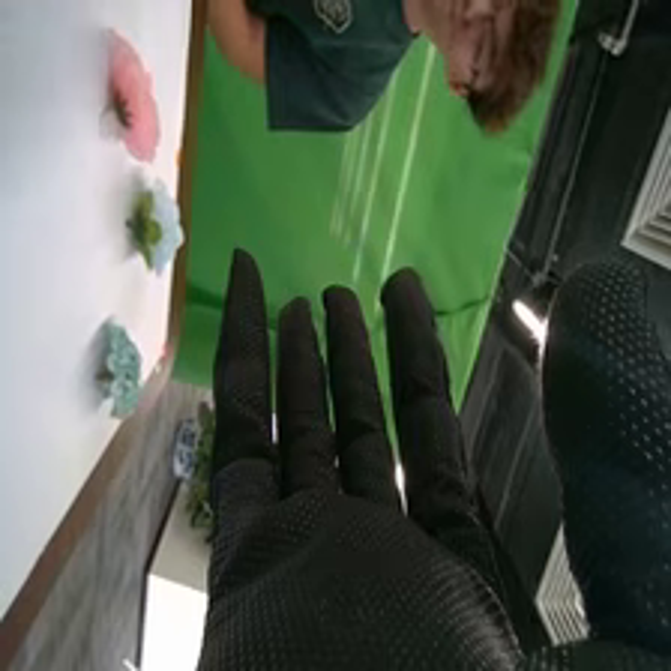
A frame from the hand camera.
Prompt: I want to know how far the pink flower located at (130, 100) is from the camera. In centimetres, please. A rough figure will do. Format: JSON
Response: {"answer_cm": 24}

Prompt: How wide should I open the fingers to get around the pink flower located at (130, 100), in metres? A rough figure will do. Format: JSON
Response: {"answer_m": 0.03}

